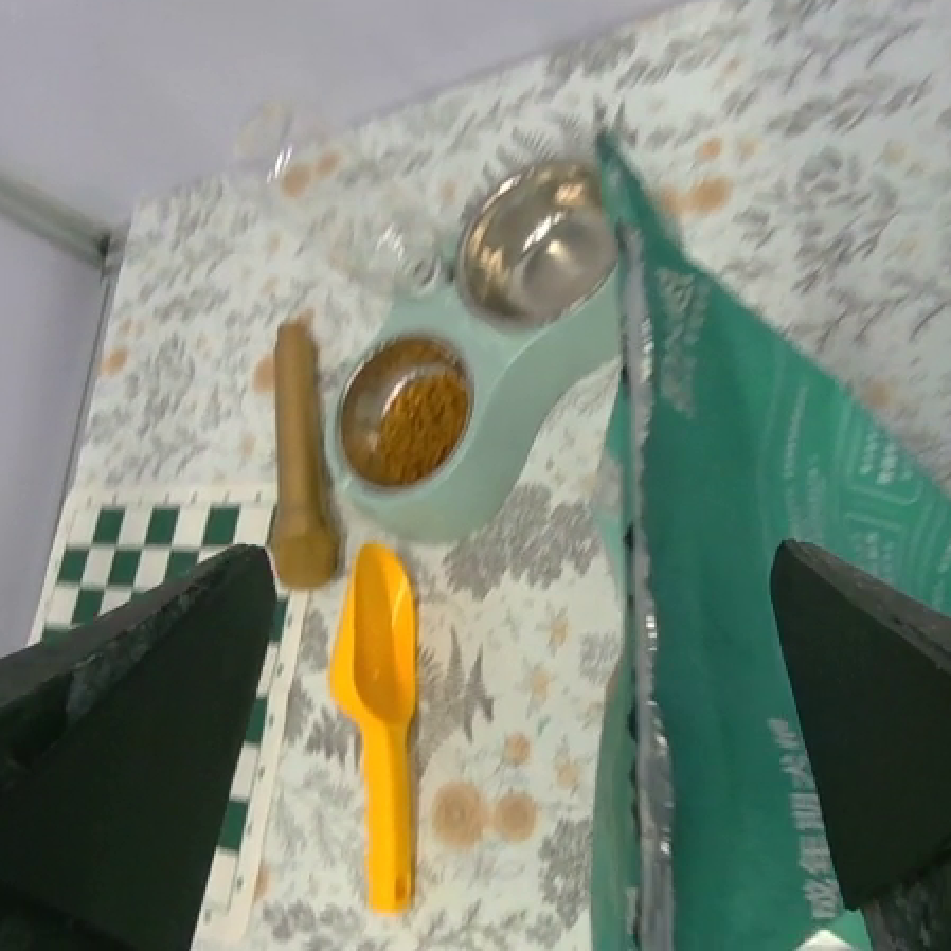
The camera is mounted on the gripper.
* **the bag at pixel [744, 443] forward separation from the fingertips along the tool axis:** 3.6 in
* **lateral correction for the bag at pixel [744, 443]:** right
